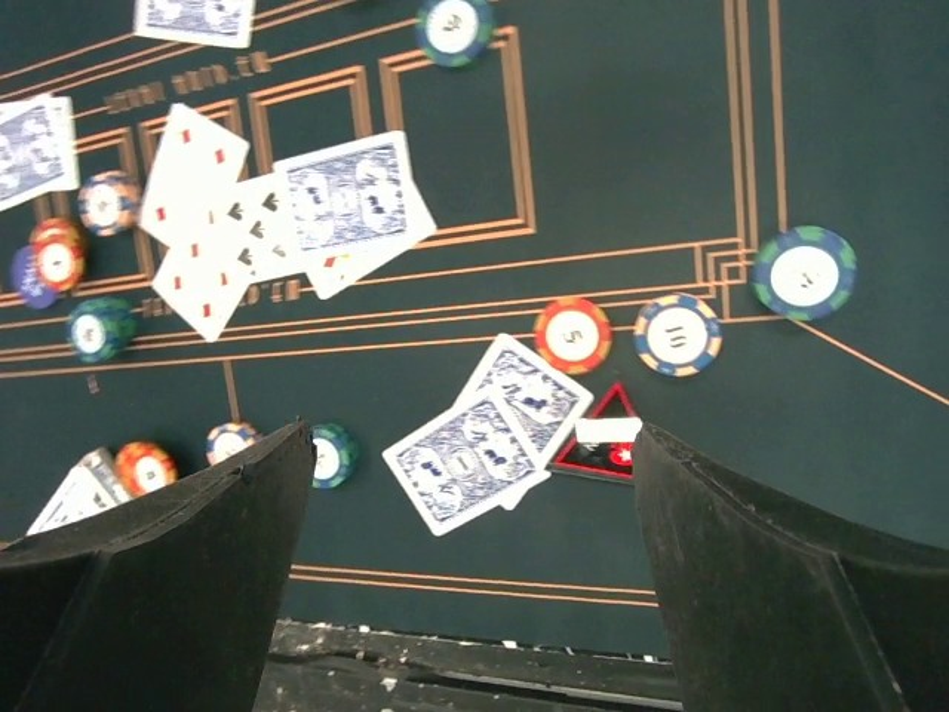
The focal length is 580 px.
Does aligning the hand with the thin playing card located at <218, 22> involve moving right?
nope
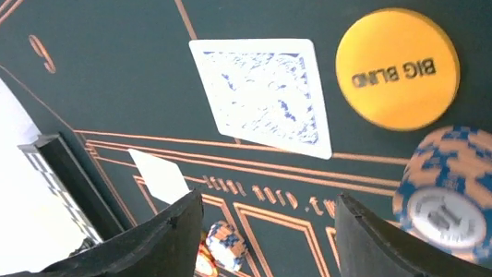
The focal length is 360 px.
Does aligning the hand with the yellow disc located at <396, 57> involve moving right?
yep
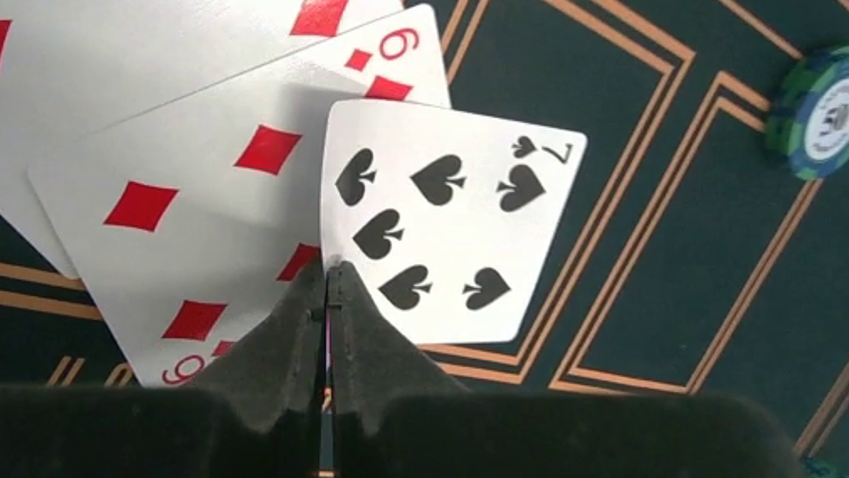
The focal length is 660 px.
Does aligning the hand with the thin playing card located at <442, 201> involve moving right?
yep
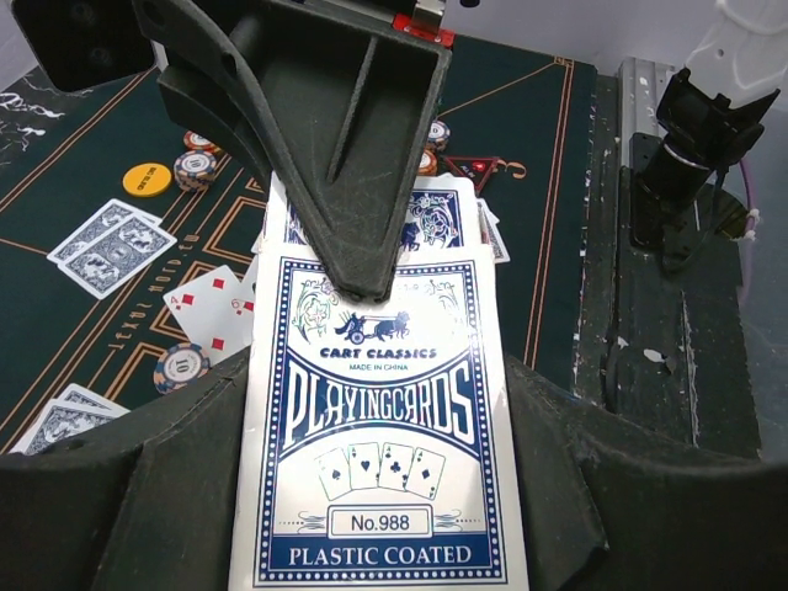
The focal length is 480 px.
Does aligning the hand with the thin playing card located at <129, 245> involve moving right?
nope
